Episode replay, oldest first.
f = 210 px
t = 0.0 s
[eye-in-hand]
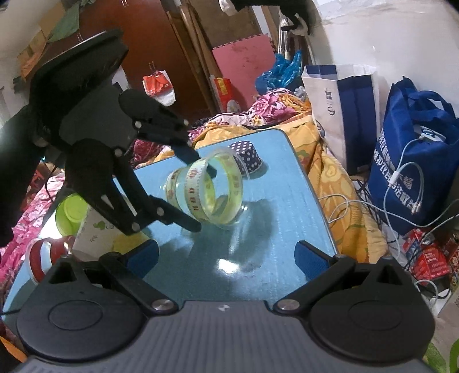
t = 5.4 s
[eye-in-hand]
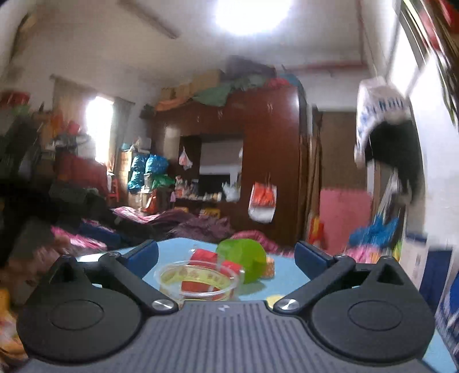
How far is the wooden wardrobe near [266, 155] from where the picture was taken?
8.7 feet
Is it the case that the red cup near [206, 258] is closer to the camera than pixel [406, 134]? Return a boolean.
true
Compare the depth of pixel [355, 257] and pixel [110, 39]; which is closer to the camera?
pixel [355, 257]
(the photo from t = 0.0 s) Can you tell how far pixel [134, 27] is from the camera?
5.5 feet
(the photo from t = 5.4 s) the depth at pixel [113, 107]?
11.6 feet
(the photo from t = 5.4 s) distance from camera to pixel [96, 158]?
9.8 feet
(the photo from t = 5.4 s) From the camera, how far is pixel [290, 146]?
8.2 feet
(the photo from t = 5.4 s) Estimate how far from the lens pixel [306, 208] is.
8.6 feet
